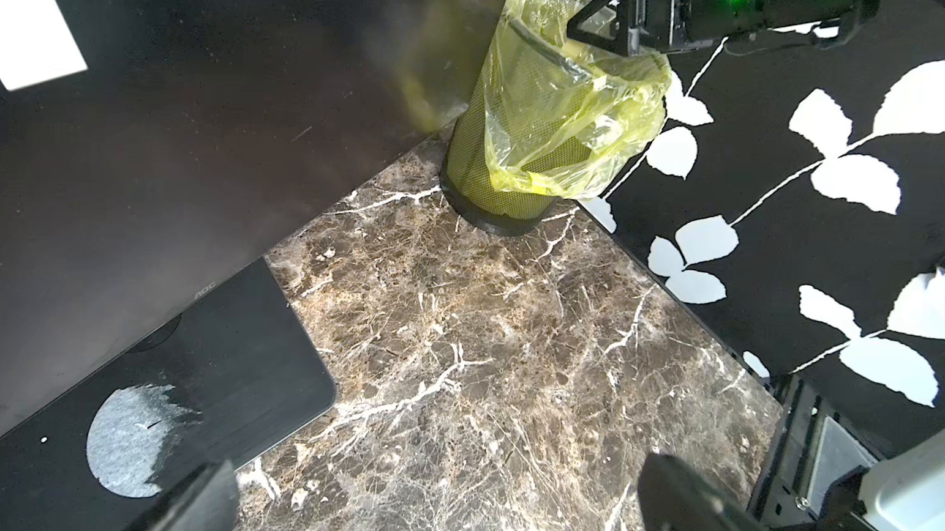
From the hand camera's perspective, the monitor at column 170, row 143 is offset from the gripper centerline by 2 inches up.
Seen from the camera, the monitor at column 170, row 143 lies at a depth of 7 inches.
In the photo, the monitor at column 170, row 143 is found to the left of the gripper.
